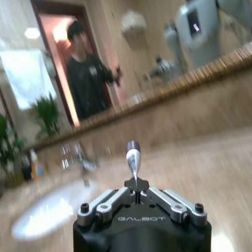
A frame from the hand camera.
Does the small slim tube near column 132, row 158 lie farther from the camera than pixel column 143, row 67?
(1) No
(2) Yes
(1) No

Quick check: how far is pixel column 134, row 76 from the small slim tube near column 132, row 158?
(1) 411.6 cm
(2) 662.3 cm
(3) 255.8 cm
(3) 255.8 cm

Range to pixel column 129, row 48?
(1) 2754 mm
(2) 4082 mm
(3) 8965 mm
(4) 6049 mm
(1) 2754 mm

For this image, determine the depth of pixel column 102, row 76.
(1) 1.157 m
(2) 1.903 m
(2) 1.903 m

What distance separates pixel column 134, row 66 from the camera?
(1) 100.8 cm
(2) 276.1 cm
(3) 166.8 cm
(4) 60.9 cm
(2) 276.1 cm

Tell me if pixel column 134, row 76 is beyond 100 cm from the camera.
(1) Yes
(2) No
(1) Yes

